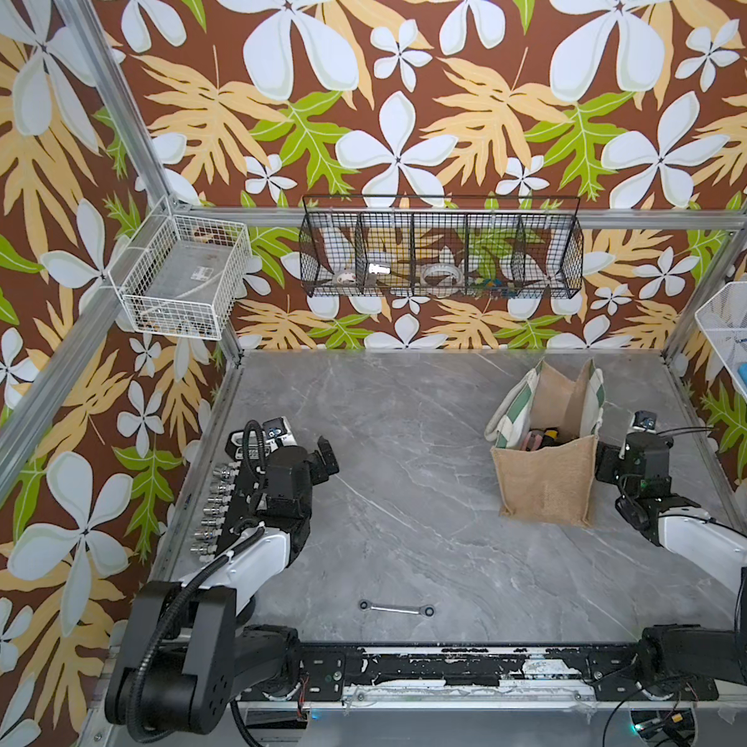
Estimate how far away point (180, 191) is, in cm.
92.1
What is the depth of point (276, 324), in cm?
119.5
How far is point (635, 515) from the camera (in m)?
0.675
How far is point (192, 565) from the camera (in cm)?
87.5
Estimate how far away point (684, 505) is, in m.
0.653
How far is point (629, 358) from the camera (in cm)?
122.4
